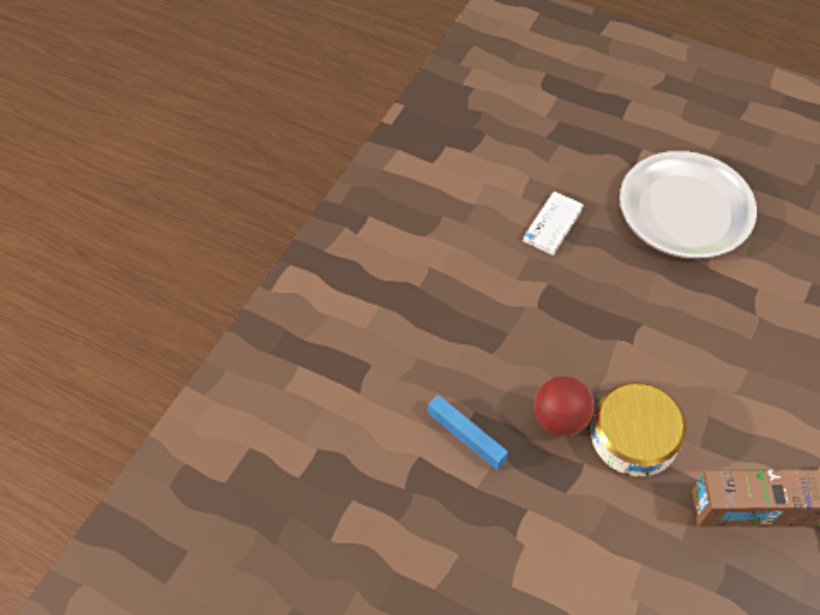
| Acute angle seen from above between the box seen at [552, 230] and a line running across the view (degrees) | 58 |
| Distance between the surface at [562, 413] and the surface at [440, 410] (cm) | 11.7 |
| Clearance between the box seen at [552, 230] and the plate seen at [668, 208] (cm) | 4.1 |
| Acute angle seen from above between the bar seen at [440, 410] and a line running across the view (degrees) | 43 |
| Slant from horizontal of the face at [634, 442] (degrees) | 0 |
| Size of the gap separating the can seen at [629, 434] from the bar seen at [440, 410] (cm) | 8.4 |
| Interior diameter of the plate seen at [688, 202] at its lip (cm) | 14.4 |
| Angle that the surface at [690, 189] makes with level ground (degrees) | 0 |
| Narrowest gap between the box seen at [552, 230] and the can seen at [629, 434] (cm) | 18.1 |
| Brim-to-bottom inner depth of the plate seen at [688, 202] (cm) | 1.5 |
